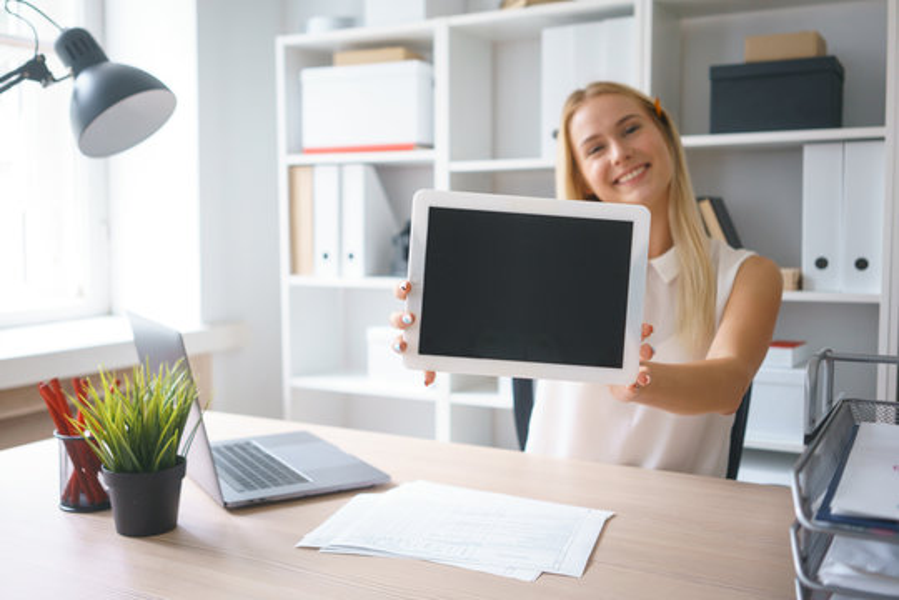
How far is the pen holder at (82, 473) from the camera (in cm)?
113.7
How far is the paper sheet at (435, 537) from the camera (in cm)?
104.6
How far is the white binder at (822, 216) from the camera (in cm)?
203.3
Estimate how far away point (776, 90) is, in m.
2.05
